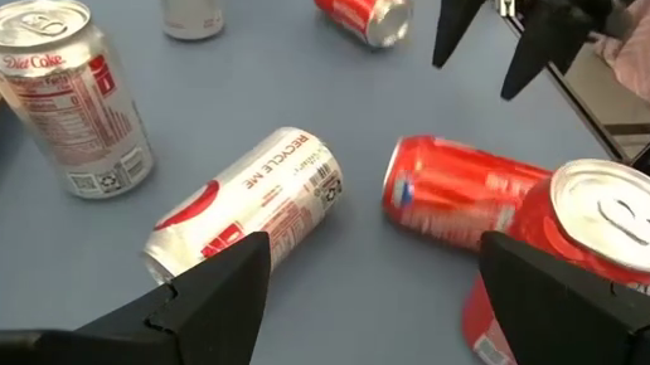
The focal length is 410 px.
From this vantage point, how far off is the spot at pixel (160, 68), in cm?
40.3 centimetres

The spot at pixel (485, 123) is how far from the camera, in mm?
373 millimetres

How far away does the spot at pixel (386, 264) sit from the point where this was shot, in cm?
26.9 centimetres

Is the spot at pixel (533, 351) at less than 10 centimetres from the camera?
yes

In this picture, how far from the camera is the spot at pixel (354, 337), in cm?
23.7 centimetres

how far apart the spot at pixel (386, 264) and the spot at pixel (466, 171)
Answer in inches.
3.1 inches

